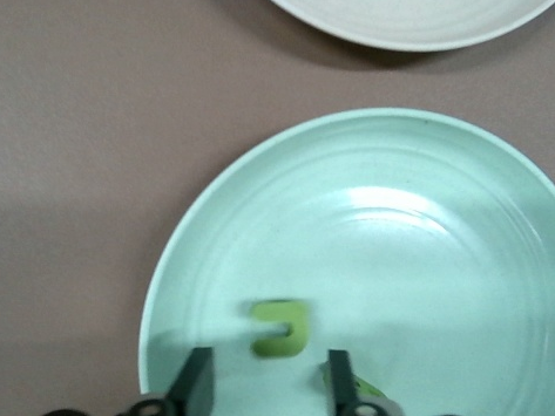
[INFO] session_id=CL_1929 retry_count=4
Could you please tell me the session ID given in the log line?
The session ID is CL_1929.
Tell me the distance from the viewpoint to the green letter at [297, 328]. [cm]
19.4 centimeters
I'm trying to tell which is farther from the camera, pixel [66, 174] or pixel [339, 372].
pixel [66, 174]
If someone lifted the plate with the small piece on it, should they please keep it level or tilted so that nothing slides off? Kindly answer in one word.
Level
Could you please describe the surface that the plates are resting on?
The plates are resting on a plain brown surface.
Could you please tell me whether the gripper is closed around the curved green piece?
No, it isn't.
